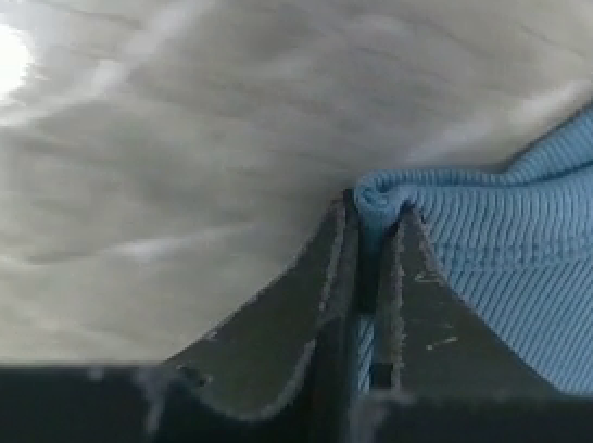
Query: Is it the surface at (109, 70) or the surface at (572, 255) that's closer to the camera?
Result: the surface at (109, 70)
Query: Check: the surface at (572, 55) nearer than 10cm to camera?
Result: no
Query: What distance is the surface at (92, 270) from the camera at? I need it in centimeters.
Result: roughly 15.6cm
